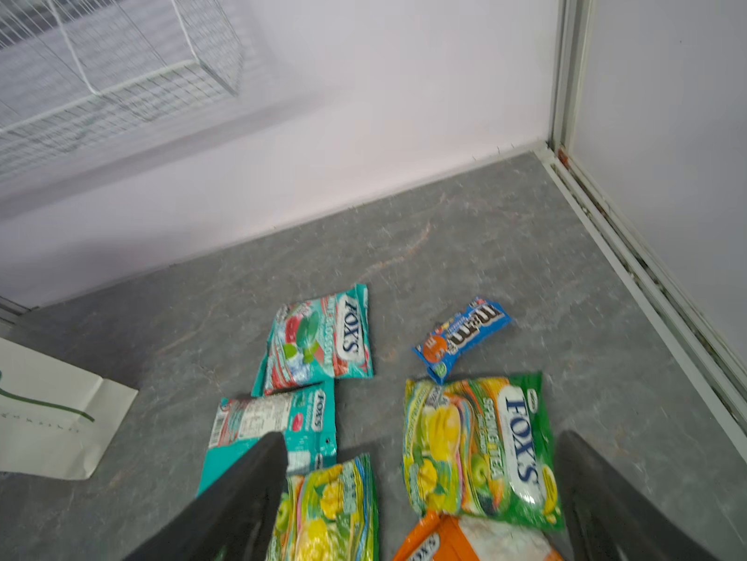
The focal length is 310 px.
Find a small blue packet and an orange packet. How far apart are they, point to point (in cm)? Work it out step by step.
Small blue packet: at (484, 318), depth: about 37.8 cm
Orange packet: at (444, 538), depth: about 27.7 cm
Difference in the image plane: about 17.7 cm
Depth difference = 37.8 - 27.7 = 10.1 cm
Straight-line distance = sqrt(difference in the image plane^2 + depth difference^2) = sqrt(17.7^2 + 10.1^2) = 20.4 cm
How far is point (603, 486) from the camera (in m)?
0.070
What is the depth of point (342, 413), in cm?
38.3
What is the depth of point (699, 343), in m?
0.352
